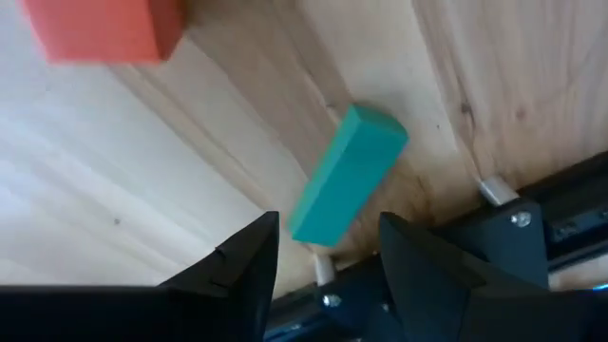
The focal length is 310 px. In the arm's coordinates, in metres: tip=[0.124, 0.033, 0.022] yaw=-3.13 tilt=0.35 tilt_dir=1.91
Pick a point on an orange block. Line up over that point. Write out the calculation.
Orange block: at (99, 28)
Where the gripper would land: (321, 175)
Gap right in the image: about -0.056 m
Gap up in the image: about 0.067 m
Image right, in the arm's axes = (cos(yaw), sin(yaw)) = (cos(-3.13), sin(-3.13)) = (-1.000, -0.012)
Image up, in the arm's axes = (-sin(yaw), cos(yaw)) = (0.012, -1.000)
Move = gap right * image right + gap up * image up = -0.056 * (-1.000, -0.012) + 0.067 * (0.012, -1.000) = (0.057, -0.066) m
New position = tip + move = (0.124, 0.033) + (0.057, -0.066) = (0.181, -0.033) m
Distance to move = sqrt(0.057^2 + (-0.066)^2) = 0.087 m
Lined up before moving (within 0.02 m)? 0.087 >= 0.02, so no
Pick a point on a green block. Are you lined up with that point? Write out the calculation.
Green block: at (346, 175)
Where the gripper would land: (321, 175)
Gap right in the image: about 0.010 m
Gap up in the image: about 0.001 m
Image right, in the arm's axes = (cos(yaw), sin(yaw)) = (cos(-3.13), sin(-3.13)) = (-1.000, -0.012)
Image up, in the arm's axes = (-sin(yaw), cos(yaw)) = (0.012, -1.000)
Move = gap right * image right + gap up * image up = 0.010 * (-1.000, -0.012) + 0.001 * (0.012, -1.000) = (-0.010, -0.001) m
New position = tip + move = (0.124, 0.033) + (-0.010, -0.001) = (0.114, 0.032) m
Distance to move = sqrt((-0.010)^2 + (-0.001)^2) = 0.010 m
Lined up (within 0.02 m)? 0.010 < 0.02, so yes
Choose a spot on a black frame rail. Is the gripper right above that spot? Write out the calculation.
Black frame rail: at (532, 237)
Where the gripper would land: (321, 175)
Gap right in the image: about 0.111 m
Gap up in the image: about -0.042 m
Image right, in the arm's axes = (cos(yaw), sin(yaw)) = (cos(-3.13), sin(-3.13)) = (-1.000, -0.012)
Image up, in the arm's axes = (-sin(yaw), cos(yaw)) = (0.012, -1.000)
Move = gap right * image right + gap up * image up = 0.111 * (-1.000, -0.012) + (-0.042) * (0.012, -1.000) = (-0.112, 0.041) m
New position = tip + move = (0.124, 0.033) + (-0.112, 0.041) = (0.012, 0.074) m
Distance to move = sqrt((-0.112)^2 + 0.041^2) = 0.119 m
Lined up (within 0.02 m)? 0.119 >= 0.02, so no
